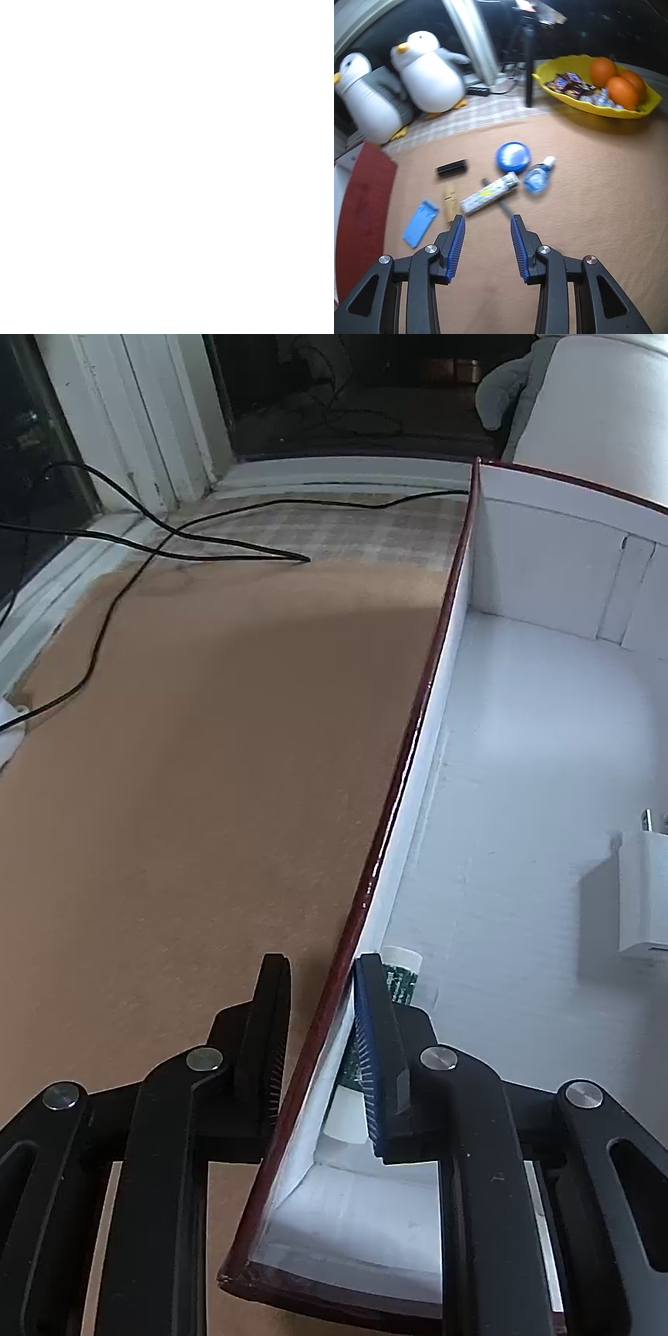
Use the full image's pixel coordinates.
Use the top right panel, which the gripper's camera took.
more remote of the counter @ (589,206) and the spot at (535,112)	The spot at (535,112)
distance camera to the spot at (375,81)	23.8 cm
the spot at (576,264) depth	6.6 cm
the spot at (536,109) vs the spot at (551,175) closest	The spot at (551,175)
the spot at (592,206) distance from viewpoint	18.2 cm
depth of the spot at (358,156)	19.1 cm
